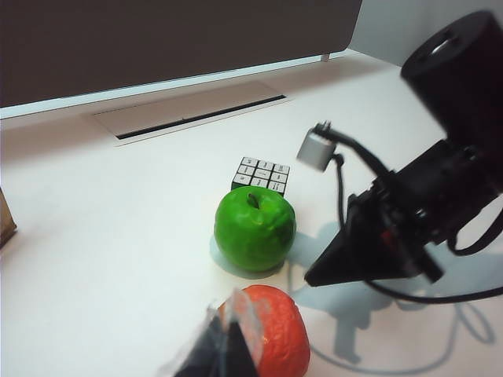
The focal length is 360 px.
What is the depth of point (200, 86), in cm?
73.0
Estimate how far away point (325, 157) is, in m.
0.253
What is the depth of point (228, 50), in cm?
74.1
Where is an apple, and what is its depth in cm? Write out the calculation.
Position in the image: (255, 225)
Edge pixels: (246, 270), (262, 188)
Size in pixels = √((262 − 246)² + (270 − 188)²) = 84 px
Physical size ≈ 8.0 cm
Distance from the camera = focal length × physical size ÷ size in pixels = 360 × 8.0 ÷ 84 = 34.3 cm
